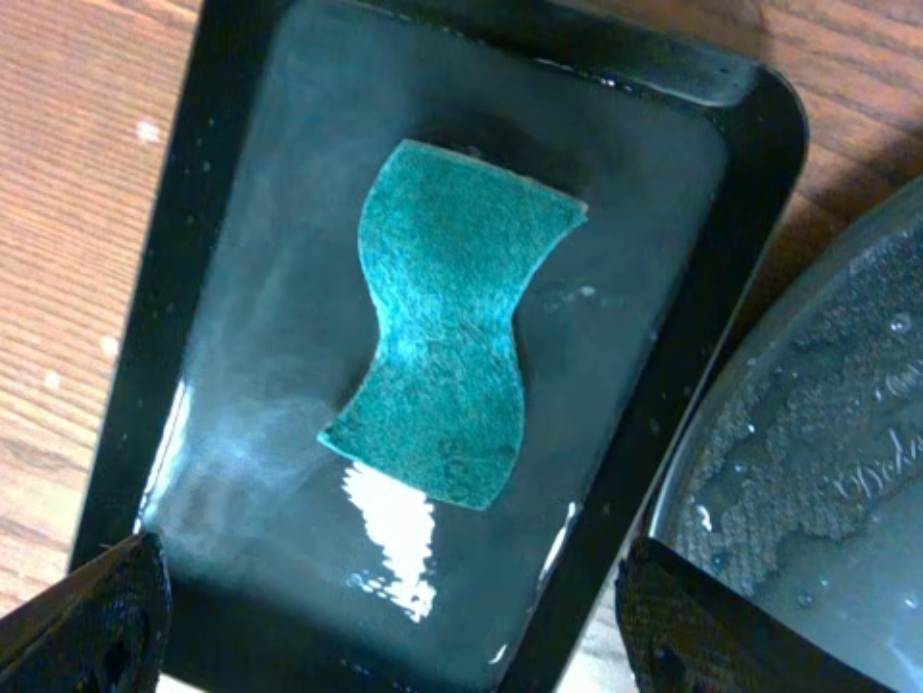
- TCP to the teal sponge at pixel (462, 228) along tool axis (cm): 13.0
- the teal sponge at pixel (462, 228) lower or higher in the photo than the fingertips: higher
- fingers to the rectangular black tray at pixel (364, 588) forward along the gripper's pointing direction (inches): 4.9
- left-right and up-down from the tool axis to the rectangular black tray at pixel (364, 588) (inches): 0.5 left / 5.5 down
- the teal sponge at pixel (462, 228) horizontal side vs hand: right
